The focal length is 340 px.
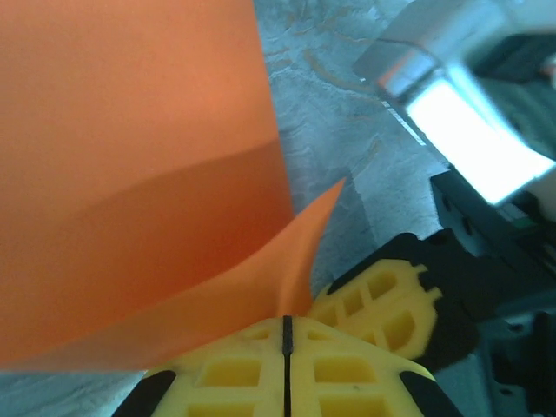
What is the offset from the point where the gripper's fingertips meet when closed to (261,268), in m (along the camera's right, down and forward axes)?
(-0.008, -0.016, 0.019)

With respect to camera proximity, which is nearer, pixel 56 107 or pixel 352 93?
pixel 56 107

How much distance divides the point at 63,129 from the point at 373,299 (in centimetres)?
9.9

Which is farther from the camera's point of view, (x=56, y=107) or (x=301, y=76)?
(x=301, y=76)

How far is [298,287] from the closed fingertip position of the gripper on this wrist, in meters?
0.03

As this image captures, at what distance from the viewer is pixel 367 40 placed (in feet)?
0.44

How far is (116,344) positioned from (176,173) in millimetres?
47

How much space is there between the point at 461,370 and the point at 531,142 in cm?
5.3

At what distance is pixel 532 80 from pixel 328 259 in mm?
93

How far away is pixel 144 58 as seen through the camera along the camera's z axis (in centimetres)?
8.2

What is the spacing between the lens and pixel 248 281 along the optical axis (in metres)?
0.11

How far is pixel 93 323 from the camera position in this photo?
8.3 centimetres

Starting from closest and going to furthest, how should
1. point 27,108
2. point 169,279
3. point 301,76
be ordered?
point 27,108, point 169,279, point 301,76

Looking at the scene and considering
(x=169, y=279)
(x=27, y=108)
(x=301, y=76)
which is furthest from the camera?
(x=301, y=76)

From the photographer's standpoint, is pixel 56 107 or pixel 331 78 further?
pixel 331 78

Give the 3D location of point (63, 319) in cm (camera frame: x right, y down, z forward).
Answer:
(-5.1, 2.6, 7.8)

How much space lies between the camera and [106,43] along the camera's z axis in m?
0.08

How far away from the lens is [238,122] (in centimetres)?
10.1

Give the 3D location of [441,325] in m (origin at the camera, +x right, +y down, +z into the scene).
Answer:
(0.041, 0.030, 0.086)

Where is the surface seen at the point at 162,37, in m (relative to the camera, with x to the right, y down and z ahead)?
(-0.030, -0.043, 0.084)

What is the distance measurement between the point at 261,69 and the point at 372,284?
79mm

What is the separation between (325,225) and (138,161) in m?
0.07

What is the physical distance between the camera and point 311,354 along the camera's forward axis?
0.07m

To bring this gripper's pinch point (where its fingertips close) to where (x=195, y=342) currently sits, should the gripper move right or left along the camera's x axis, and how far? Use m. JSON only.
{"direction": "left", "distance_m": 0.026}

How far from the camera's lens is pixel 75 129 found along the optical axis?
7.5 cm

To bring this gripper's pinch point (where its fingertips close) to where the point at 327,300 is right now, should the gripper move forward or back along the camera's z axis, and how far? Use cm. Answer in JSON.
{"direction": "forward", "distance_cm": 3.3}

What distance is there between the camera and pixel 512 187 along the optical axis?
70 mm
